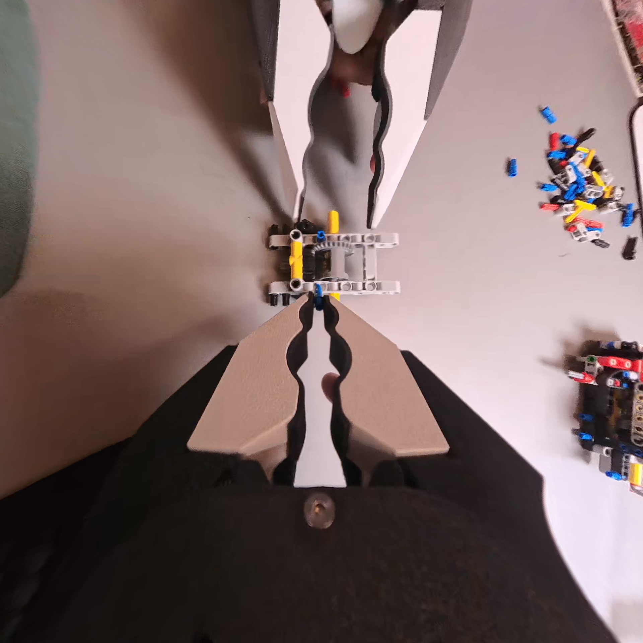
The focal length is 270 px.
Measure how far the spot at pixel (391, 121) and the larger built model near (612, 414) are from each other. Give it in cm.
28.6 cm

Measure how far the spot at pixel (550, 470) and the spot at pixel (203, 346) are from each other. Give it in cm.
29.4 cm

Measure how far the spot at pixel (380, 387) and the spot at pixel (341, 148) are from each other. Give it in cm.
19.8 cm

Measure how far the spot at pixel (523, 310) and the spot at pixel (521, 241) are from each other. Give it in cm.
6.1 cm

Which is at less depth: the spot at pixel (391, 121) or the larger built model near (612, 414)?
The spot at pixel (391, 121)

Can you tell how far the spot at pixel (550, 470) is from the camera, in cm?
22.6 cm

